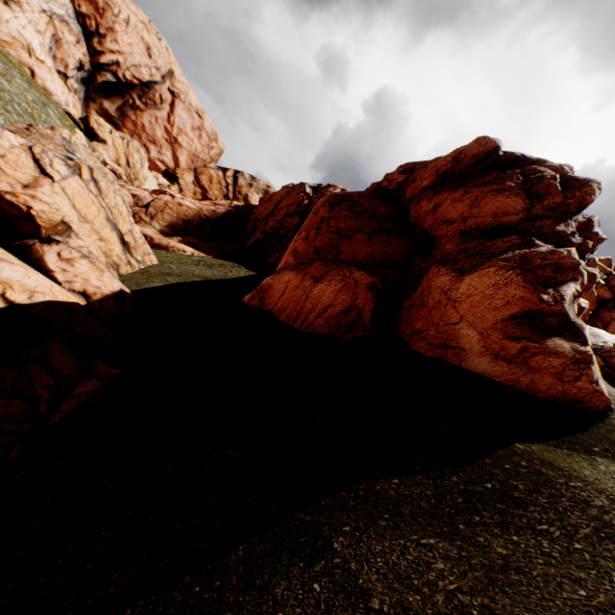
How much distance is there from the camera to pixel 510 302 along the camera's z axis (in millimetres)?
6273

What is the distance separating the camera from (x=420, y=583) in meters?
2.74

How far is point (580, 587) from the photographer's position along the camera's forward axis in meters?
2.48

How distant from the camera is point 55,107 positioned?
3275 centimetres

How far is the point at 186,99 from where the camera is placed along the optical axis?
5241cm

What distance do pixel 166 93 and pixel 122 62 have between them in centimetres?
759

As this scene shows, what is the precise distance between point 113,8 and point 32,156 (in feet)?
140

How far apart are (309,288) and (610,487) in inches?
347

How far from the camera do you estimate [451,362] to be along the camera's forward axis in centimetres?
711

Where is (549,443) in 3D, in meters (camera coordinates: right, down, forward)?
(3.47, 1.95, 4.41)

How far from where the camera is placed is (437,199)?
10.2m

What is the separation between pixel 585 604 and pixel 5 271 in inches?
587

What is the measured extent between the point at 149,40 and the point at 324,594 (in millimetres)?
63734

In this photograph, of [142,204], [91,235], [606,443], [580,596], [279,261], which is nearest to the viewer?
[580,596]

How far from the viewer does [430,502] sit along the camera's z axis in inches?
145

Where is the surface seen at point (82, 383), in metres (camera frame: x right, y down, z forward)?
(-6.48, 2.20, 8.84)

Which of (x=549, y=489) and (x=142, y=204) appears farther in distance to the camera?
(x=142, y=204)

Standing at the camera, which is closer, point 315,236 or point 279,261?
point 315,236

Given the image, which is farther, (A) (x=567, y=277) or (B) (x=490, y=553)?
(A) (x=567, y=277)

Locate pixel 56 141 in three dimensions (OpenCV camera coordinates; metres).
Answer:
(-13.16, -8.68, 16.11)

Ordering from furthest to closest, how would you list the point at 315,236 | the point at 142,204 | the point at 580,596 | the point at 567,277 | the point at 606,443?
the point at 142,204 > the point at 315,236 > the point at 567,277 > the point at 606,443 > the point at 580,596

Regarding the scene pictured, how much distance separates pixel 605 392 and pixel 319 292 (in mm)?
7575

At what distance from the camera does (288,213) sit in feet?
101
